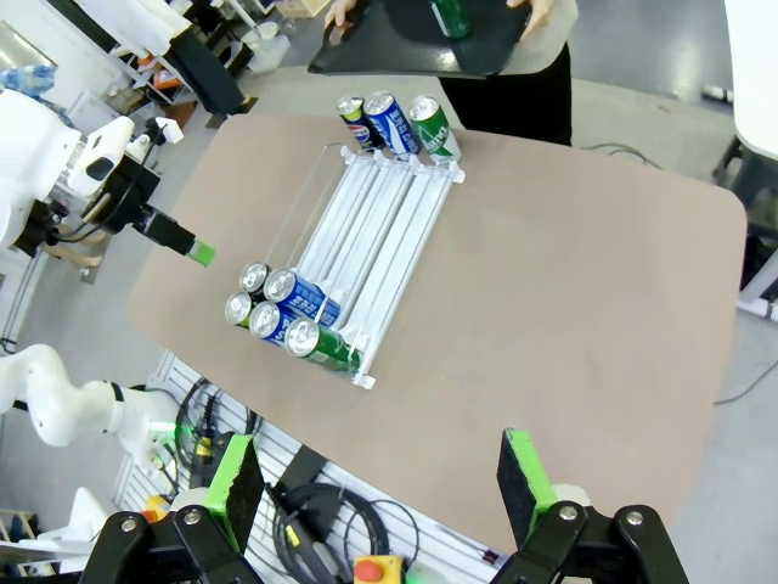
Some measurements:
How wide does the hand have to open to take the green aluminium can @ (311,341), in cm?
Looks like 4.6 centimetres.
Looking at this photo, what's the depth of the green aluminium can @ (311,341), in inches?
I'd estimate 21.5 inches.
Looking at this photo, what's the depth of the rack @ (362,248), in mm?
It's roughly 731 millimetres from the lens.
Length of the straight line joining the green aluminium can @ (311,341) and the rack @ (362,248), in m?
approx 0.235 metres
